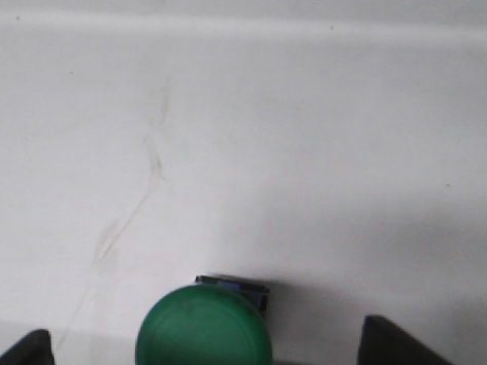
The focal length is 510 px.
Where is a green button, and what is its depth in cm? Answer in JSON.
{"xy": [203, 347], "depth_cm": 14.2}
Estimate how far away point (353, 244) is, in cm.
21.3
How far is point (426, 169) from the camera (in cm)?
21.2
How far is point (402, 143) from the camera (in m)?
0.214
